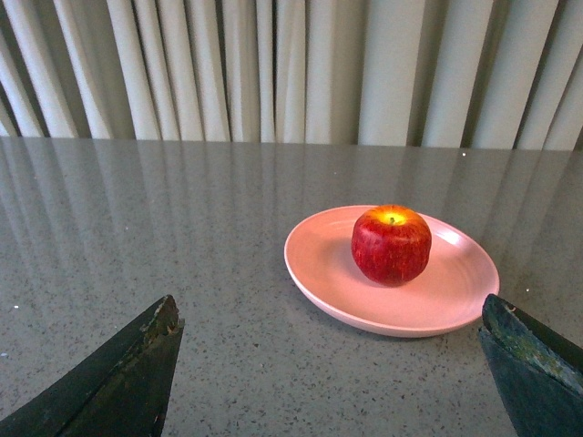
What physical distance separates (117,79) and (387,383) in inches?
27.70

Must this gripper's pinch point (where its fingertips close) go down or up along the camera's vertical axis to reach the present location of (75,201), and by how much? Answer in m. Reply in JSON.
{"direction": "up", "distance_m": 0.052}

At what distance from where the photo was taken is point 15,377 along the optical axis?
25.1cm

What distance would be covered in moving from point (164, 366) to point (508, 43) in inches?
30.02

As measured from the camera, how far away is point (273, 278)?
1.152ft

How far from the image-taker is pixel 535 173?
0.612 m

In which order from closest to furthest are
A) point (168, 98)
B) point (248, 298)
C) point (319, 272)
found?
point (248, 298)
point (319, 272)
point (168, 98)

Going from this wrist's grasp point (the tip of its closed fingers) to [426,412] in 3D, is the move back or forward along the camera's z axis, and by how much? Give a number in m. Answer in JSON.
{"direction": "forward", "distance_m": 0.130}

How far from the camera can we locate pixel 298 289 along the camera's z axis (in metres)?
0.336

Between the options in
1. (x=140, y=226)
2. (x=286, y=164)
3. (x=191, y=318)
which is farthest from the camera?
(x=286, y=164)

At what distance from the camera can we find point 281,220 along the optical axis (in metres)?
0.451

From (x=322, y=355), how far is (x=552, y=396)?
20.8 cm

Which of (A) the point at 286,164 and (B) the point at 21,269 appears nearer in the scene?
(B) the point at 21,269

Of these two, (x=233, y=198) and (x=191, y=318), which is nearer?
(x=191, y=318)

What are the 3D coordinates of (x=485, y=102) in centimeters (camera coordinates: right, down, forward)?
(37.5, -23.4, 69.4)

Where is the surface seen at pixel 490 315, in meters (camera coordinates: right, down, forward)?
(0.052, 0.024, 0.093)

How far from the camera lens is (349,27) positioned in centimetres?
62.8

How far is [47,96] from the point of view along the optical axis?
68.1 centimetres

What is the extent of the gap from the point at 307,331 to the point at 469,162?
0.514 meters

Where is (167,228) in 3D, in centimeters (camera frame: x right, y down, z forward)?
(-14.8, 0.6, 43.2)

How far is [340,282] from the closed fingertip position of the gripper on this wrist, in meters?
0.244

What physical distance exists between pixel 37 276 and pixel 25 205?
0.187 m

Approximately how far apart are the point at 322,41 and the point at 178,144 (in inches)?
13.01

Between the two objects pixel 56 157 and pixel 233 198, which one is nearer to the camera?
pixel 233 198

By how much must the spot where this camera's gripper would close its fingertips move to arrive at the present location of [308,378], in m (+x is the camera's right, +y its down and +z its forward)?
(0.003, 0.087, 0.151)

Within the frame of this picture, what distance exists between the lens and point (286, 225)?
1.451ft

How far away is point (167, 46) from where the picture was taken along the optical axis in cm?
63.3
